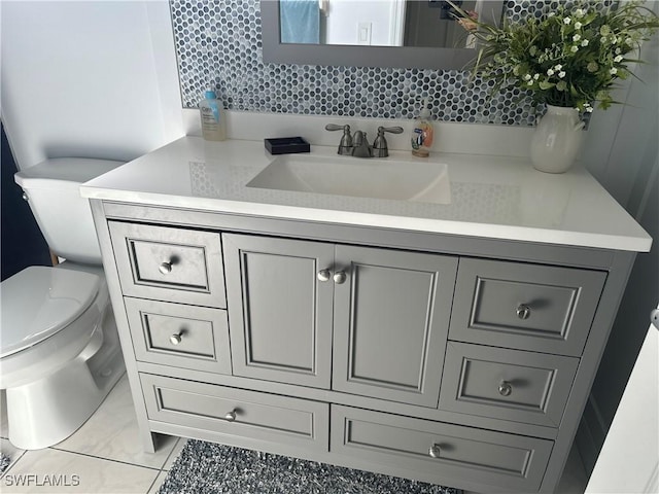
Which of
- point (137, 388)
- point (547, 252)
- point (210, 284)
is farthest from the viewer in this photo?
point (137, 388)

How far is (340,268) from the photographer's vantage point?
3.66 feet

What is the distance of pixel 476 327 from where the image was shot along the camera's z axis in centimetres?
112

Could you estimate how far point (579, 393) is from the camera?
3.75 feet

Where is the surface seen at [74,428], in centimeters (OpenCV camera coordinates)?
(-88, 62, 165)

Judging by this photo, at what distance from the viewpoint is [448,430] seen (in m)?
1.27

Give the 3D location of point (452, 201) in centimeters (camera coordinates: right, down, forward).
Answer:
(28, -11, 111)

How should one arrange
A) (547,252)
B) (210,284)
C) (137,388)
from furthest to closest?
(137,388) > (210,284) > (547,252)

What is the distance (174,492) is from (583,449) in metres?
1.29

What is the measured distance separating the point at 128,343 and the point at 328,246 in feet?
2.28

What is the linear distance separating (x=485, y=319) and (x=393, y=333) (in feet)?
0.72

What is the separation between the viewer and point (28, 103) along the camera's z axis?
1.77 meters

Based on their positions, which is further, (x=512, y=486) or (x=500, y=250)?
(x=512, y=486)

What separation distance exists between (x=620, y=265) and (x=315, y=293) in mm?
663

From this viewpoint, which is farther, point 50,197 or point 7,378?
point 50,197

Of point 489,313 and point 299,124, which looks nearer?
point 489,313

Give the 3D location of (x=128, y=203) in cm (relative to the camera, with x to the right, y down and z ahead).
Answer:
(-49, -11, 116)

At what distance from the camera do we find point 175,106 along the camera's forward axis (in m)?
1.61

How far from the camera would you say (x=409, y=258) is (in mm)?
1074

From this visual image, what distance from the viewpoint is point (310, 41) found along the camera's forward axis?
4.66 ft

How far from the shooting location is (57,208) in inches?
65.0

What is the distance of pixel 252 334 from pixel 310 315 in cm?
18

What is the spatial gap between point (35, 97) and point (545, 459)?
6.68 feet
